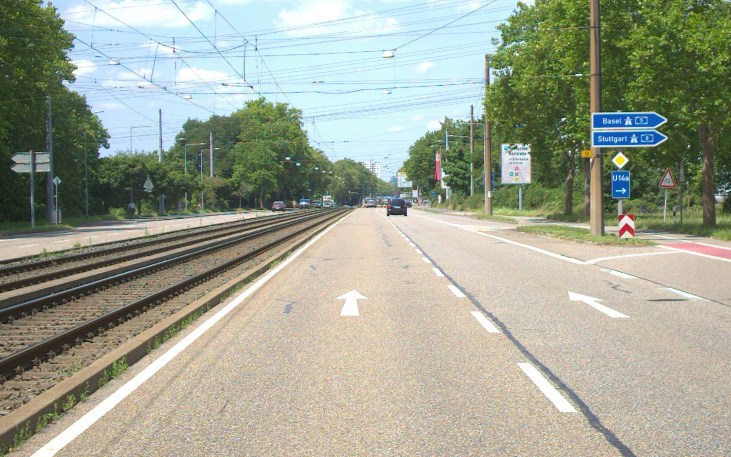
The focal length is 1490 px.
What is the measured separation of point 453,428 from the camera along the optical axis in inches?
387

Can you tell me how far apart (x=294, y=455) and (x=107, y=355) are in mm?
5581

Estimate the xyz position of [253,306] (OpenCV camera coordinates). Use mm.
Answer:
(-1500, 1032, 19892)

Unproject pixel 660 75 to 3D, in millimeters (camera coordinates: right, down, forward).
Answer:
(10682, -5519, 53739)

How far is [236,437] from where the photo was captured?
937 centimetres

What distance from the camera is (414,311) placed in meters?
19.4

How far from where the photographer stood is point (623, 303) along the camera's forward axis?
69.9 ft

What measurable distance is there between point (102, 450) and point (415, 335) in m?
7.65

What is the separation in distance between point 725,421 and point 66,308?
42.3 feet

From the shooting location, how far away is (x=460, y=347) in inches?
590

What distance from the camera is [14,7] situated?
258ft

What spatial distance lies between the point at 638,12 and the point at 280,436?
46475mm

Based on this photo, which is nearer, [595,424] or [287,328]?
[595,424]

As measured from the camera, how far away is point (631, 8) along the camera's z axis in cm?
5401

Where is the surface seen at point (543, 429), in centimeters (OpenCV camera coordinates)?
(117, 131, 978)

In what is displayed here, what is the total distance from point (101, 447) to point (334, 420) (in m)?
1.75

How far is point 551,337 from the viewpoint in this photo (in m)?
16.3

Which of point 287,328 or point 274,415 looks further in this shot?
point 287,328

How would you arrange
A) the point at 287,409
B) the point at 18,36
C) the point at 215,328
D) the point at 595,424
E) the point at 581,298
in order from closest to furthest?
1. the point at 595,424
2. the point at 287,409
3. the point at 215,328
4. the point at 581,298
5. the point at 18,36

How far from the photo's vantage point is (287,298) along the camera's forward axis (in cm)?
2160

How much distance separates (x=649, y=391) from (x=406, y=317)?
7.00 m

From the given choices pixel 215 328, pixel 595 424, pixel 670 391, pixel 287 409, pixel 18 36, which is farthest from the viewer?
pixel 18 36

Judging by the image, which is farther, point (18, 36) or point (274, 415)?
point (18, 36)
